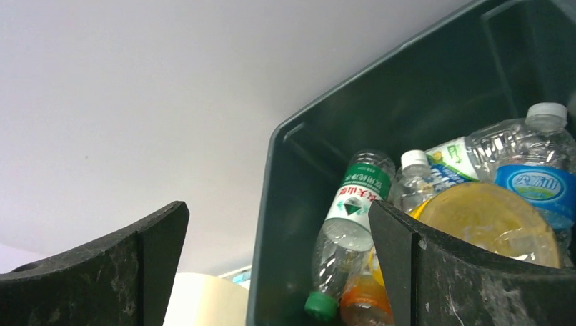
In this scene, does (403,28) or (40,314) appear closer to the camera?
(40,314)

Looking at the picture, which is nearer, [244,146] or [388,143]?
[388,143]

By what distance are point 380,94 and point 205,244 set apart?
1.876 feet

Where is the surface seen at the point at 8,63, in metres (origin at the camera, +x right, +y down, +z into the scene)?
(-0.336, -0.119, 0.373)

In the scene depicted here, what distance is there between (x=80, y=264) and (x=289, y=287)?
272mm

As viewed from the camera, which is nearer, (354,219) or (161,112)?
(354,219)

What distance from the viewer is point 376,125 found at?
397mm

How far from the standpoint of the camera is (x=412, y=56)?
32.2 cm

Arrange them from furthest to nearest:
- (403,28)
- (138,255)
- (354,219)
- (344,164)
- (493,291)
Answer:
(344,164) → (354,219) → (403,28) → (138,255) → (493,291)

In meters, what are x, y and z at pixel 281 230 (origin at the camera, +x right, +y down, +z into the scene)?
(-0.007, 0.076, 0.349)

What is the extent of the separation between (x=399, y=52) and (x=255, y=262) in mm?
262

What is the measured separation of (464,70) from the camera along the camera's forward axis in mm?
327

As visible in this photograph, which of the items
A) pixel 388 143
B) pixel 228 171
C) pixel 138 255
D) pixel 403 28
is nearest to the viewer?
pixel 138 255

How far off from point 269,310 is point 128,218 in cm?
49.9

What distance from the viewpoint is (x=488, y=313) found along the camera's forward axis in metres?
0.062

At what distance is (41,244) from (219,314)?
1.827 ft

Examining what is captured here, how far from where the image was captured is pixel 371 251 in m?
0.351

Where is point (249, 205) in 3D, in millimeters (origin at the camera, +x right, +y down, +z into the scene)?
(-74, 82, 601)

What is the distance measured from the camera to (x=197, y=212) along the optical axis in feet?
2.068

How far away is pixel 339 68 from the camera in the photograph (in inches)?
13.93

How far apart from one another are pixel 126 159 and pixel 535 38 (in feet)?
1.792

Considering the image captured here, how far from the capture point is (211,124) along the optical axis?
43.4 cm

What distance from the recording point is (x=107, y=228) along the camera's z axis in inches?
27.89
